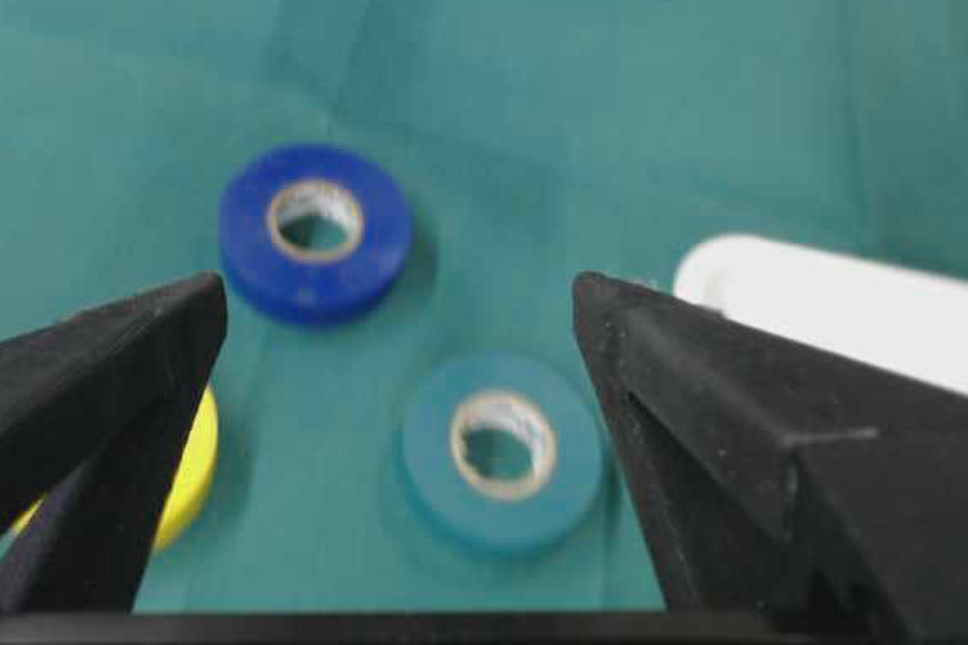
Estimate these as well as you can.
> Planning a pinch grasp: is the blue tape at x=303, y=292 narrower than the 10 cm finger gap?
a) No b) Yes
b
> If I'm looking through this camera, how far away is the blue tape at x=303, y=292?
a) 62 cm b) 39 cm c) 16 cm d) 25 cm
b
